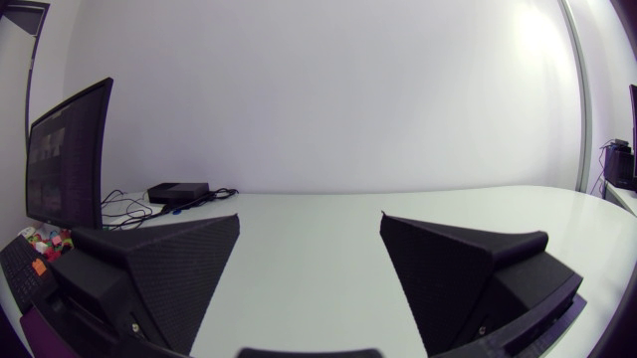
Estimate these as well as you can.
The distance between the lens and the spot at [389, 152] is 0.75 meters.
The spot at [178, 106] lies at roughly 0.84 meters from the camera.
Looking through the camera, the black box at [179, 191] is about 0.70 meters away.
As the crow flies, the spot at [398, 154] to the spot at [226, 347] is 0.74 meters.
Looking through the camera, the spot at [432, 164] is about 0.74 meters away.
